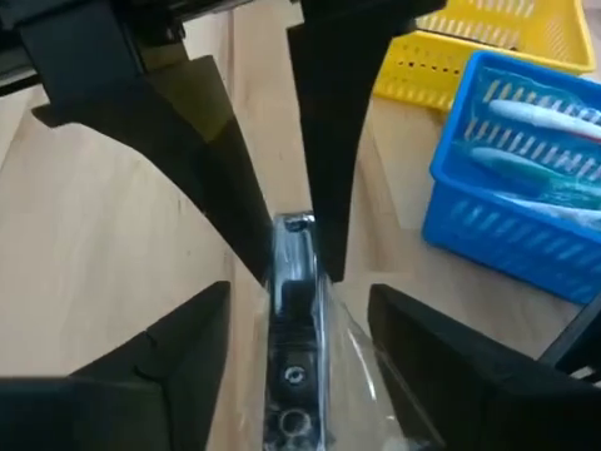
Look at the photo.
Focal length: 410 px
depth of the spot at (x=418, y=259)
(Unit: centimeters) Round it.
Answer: 22 centimeters
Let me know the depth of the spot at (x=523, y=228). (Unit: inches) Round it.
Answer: 7 inches
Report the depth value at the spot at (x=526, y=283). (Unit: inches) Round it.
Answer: 9 inches
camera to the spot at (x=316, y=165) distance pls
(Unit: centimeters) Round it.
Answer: 10 centimeters
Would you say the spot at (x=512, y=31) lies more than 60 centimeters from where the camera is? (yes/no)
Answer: No
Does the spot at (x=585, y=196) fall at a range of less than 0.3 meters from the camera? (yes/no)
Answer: Yes
